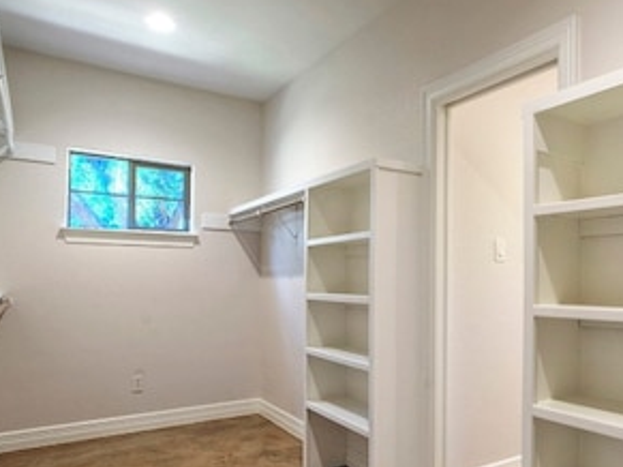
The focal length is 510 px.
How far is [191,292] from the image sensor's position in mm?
4779

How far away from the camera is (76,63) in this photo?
181 inches

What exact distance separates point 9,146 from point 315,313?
2399 mm

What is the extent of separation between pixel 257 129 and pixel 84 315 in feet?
7.08

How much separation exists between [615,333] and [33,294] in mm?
4126

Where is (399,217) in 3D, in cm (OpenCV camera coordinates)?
(48, -8, 268)

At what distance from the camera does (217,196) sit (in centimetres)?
495

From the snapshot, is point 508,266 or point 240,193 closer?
point 508,266

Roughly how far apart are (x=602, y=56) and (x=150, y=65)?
354 cm

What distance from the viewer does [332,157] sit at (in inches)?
148

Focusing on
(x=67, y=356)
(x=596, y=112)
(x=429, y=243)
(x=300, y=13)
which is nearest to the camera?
(x=596, y=112)

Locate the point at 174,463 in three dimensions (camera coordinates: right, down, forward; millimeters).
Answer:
(-879, 1576, 3598)

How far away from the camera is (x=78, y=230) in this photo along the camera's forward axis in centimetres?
451

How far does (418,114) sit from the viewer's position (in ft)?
9.31

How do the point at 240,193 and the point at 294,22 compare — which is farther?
the point at 240,193

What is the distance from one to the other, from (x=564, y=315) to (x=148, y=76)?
411cm

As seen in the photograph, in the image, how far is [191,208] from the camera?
4.88 m

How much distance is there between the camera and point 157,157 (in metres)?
4.79

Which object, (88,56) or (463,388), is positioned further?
(88,56)

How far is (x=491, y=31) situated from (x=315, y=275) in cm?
176

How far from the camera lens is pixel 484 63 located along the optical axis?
2.34m

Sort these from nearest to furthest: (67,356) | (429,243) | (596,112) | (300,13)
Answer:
1. (596,112)
2. (429,243)
3. (300,13)
4. (67,356)

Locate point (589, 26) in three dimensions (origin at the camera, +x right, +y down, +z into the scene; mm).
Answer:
(1049, -773, 1830)
